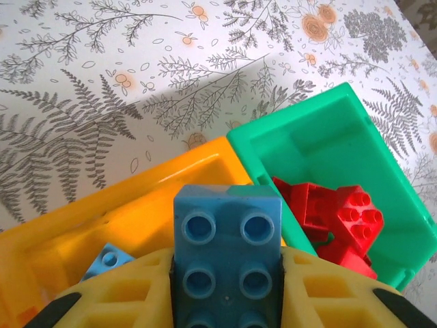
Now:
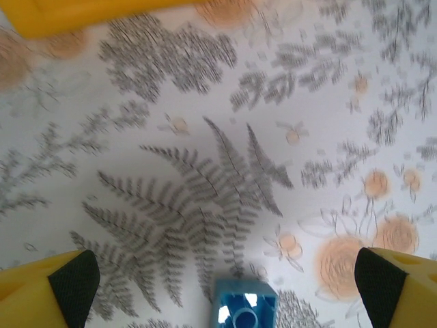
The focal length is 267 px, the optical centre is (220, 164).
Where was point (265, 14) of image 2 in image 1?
out of view
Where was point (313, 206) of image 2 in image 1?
out of view
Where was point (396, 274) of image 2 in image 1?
on the gripper
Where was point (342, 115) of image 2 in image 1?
out of view
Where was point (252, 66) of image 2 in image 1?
out of view
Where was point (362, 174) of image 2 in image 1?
out of view
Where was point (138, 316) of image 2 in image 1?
out of view
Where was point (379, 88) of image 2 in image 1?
out of view
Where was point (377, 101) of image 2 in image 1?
out of view
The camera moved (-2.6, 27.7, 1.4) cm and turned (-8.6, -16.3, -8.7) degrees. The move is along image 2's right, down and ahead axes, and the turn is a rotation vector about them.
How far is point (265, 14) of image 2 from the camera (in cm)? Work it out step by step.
In image 1: out of view, so can't triangulate
Depth ≈ 18.1 cm
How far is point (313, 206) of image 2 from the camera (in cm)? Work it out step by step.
In image 1: out of view, so can't triangulate
Depth ≈ 17.2 cm
